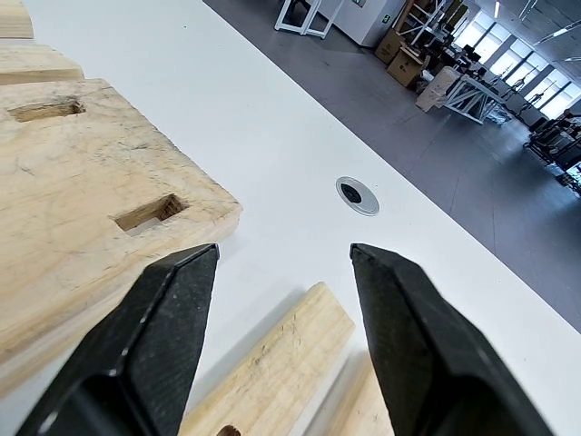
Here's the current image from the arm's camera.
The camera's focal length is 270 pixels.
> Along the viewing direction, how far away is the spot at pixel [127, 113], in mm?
186 millimeters
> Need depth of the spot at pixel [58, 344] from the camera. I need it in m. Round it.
0.11 meters
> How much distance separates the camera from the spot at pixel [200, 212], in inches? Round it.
6 inches
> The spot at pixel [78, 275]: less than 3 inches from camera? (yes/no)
no
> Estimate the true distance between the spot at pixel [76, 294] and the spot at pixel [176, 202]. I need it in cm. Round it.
7 centimeters
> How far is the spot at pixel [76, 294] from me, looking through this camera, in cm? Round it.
11 centimeters
